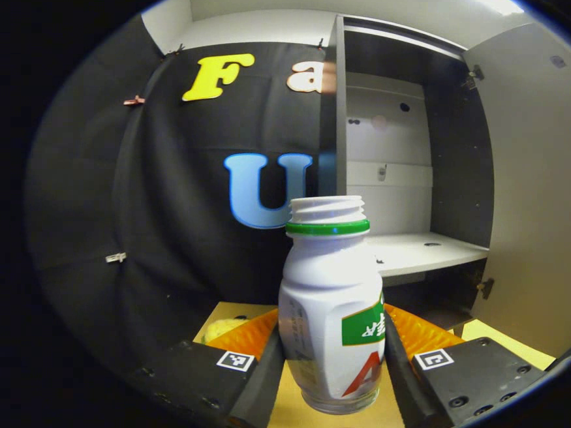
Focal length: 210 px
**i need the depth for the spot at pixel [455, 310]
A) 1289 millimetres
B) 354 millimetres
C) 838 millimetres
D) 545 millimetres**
B

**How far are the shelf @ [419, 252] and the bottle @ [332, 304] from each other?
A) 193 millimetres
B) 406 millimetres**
B

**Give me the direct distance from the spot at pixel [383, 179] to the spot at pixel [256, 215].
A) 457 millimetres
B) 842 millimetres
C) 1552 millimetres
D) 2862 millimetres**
A

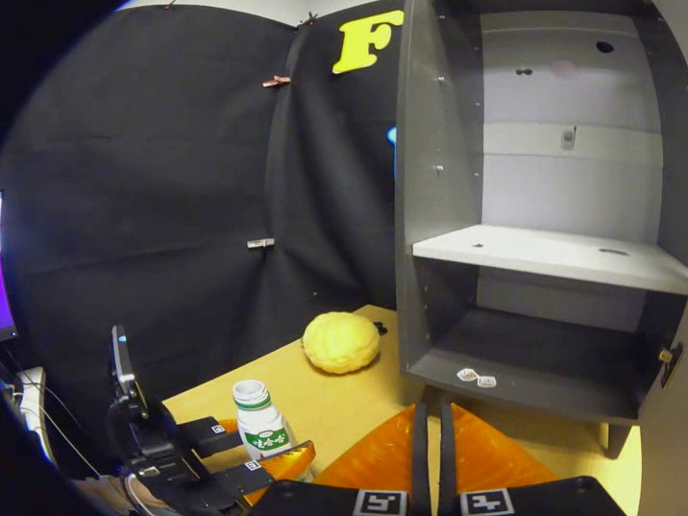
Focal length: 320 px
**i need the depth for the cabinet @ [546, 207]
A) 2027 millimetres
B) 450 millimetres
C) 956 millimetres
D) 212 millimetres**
B

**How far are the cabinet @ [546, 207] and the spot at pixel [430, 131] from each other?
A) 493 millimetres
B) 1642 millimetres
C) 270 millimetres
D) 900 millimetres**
C

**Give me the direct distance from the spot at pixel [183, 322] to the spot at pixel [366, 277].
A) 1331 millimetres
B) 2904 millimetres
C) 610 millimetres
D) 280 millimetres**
C

